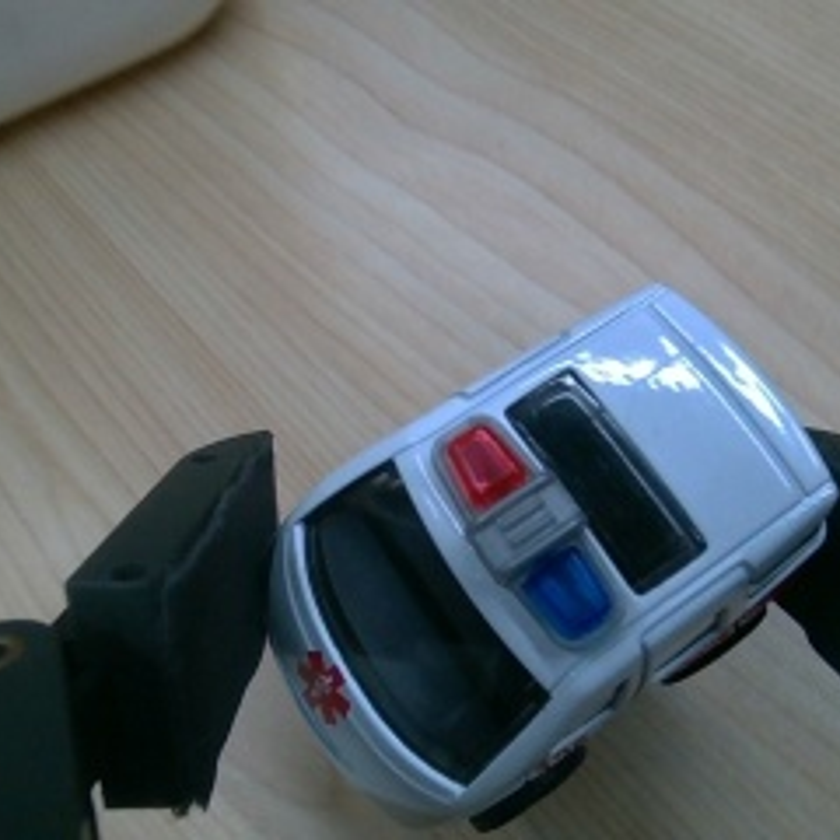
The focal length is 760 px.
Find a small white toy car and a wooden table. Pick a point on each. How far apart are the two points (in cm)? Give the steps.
Small white toy car: at (558, 561), depth ≈ 7.4 cm
Wooden table: at (838, 194), depth ≈ 17.0 cm
Gap across the image ≈ 9.9 cm
Depth gap = 17.0 - 7.4 = 9.6 cm
Total distance = √(gap across the image² + depth gap²) = √(9.9² + 9.6²) = 13.8 cm
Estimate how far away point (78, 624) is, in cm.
6.6
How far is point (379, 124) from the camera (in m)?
0.180
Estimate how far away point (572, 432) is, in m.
0.079
